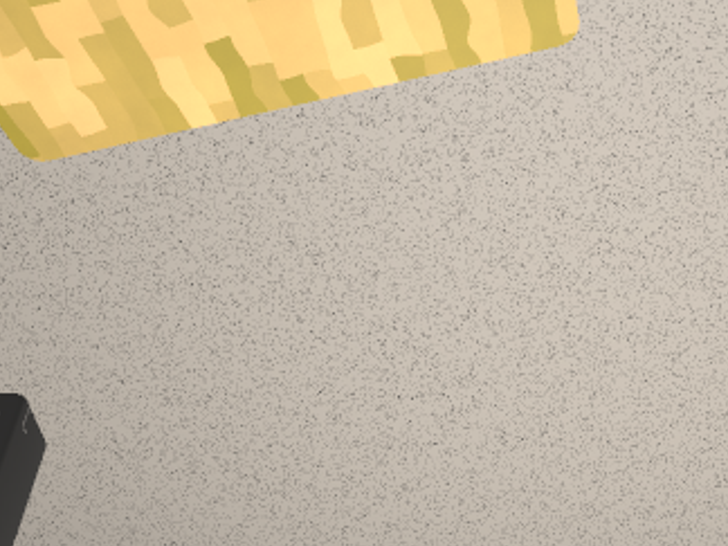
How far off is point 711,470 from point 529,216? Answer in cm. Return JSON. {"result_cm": 34.0}
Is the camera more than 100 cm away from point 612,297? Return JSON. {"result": false}
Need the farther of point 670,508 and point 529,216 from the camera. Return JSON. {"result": "point 670,508"}
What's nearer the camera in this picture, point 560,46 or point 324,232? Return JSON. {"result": "point 560,46"}
